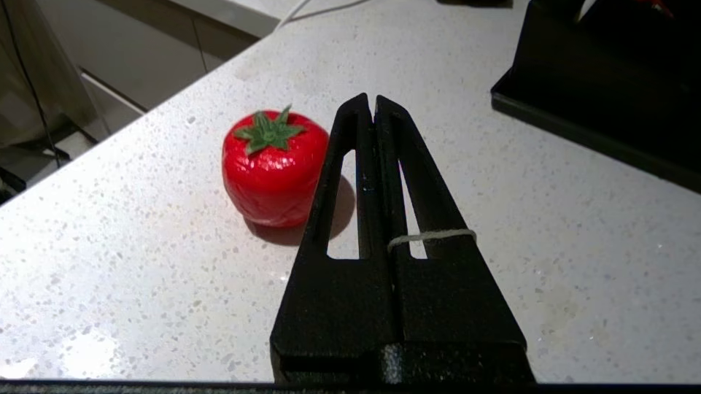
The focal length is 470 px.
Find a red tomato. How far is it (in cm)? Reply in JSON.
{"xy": [276, 141], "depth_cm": 29.4}
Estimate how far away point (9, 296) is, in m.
0.290
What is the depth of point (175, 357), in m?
0.261
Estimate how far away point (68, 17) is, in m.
1.022
